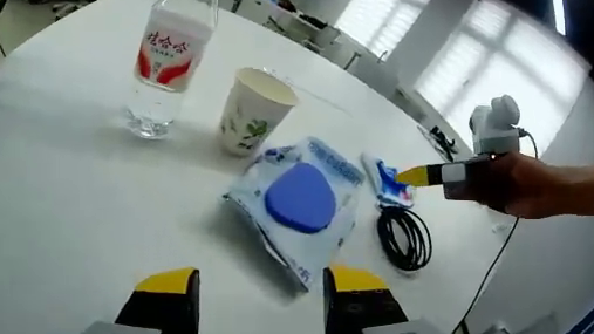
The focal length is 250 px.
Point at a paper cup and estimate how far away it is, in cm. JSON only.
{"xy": [259, 101], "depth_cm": 22.4}
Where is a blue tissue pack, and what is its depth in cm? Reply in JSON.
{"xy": [295, 192], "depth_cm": 26.4}
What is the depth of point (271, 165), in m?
0.28
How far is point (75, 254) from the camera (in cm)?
12.0
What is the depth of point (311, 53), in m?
1.09
